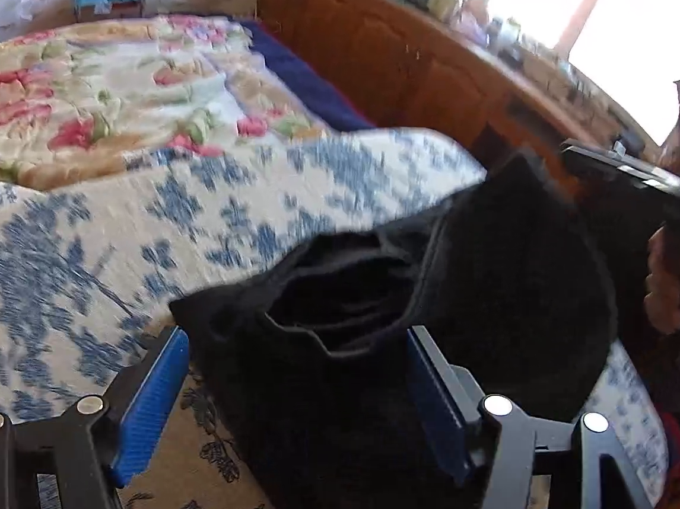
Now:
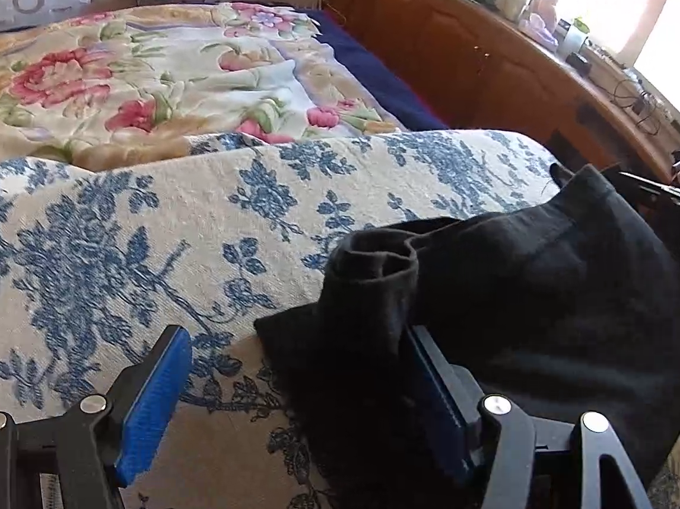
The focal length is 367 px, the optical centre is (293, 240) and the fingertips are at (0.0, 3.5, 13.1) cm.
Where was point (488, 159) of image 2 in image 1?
[388, 159]
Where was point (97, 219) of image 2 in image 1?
[42, 232]
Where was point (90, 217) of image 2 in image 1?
[37, 231]
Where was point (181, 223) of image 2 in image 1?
[108, 232]
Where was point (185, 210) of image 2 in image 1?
[111, 221]
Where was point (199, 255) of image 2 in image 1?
[123, 256]
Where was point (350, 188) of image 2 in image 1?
[250, 193]
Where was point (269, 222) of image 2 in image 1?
[178, 226]
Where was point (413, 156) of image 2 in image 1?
[310, 162]
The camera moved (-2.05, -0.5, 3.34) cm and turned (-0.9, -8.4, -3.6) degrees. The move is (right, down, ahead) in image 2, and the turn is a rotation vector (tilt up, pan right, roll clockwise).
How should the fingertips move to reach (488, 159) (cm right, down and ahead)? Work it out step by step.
Same point in image 1: (388, 159)
Lens distortion: too large to triangulate
Depth ≈ 23.2 cm
Right of the camera ≈ 14.0 cm
Down from the camera ≈ -5.8 cm
Offset = (right, down, depth) - fingertips = (14.0, -5.8, 23.2) - (0.0, 3.5, 13.1) = (14.0, -9.3, 10.1) cm
Is that point where the fingertips would close? no
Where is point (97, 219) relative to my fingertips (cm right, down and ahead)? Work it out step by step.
Same point in image 1: (42, 232)
Lens distortion: too large to triangulate
Depth ≈ 13.6 cm
Right of the camera ≈ -8.1 cm
Down from the camera ≈ -0.9 cm
Offset = (right, down, depth) - fingertips = (-8.1, -0.9, 13.6) - (0.0, 3.5, 13.1) = (-8.1, -4.4, 0.5) cm
Is that point where the fingertips would close? no
